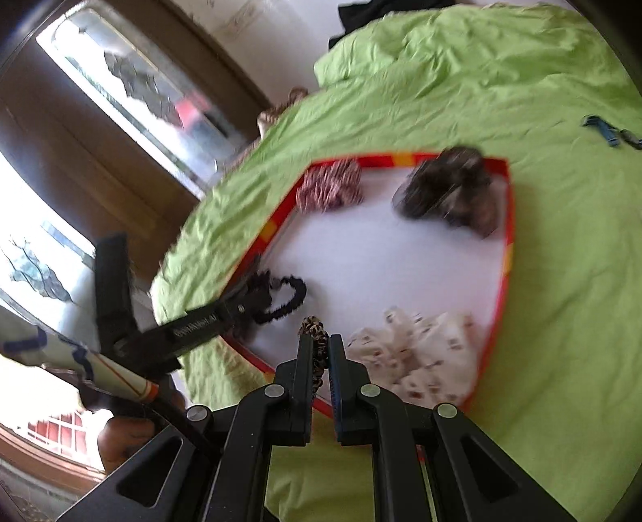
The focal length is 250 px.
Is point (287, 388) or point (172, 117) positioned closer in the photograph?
point (287, 388)

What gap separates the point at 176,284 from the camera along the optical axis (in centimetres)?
40.1

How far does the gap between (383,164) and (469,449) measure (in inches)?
11.58

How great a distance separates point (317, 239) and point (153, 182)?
877 mm

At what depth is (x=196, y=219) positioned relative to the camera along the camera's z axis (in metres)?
0.53

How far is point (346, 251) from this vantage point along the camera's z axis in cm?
24.2

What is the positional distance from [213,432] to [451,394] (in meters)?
0.11

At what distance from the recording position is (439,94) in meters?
0.35

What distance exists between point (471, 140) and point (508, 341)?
0.25m

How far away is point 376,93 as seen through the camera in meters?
0.41

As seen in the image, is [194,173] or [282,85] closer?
[194,173]

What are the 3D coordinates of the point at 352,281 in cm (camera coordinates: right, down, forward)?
(2.7, 1.8, 21.8)

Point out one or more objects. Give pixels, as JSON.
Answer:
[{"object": "brown beaded bracelet", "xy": [317, 334]}]

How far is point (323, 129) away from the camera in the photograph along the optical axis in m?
0.47

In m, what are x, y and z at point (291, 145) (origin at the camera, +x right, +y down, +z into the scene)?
(-0.064, -0.258, 0.512)

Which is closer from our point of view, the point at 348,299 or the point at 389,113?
the point at 348,299

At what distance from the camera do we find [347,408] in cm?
7.3

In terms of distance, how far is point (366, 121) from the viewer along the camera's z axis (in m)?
0.40
